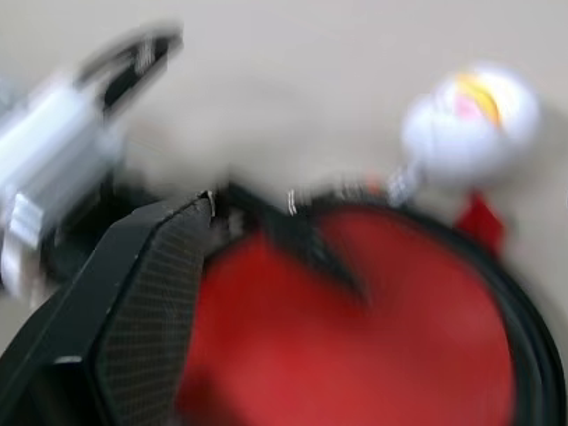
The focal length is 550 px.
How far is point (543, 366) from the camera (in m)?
0.192
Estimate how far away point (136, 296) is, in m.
0.069
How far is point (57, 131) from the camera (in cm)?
17.9
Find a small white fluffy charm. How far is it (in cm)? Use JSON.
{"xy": [469, 131], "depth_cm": 24.4}
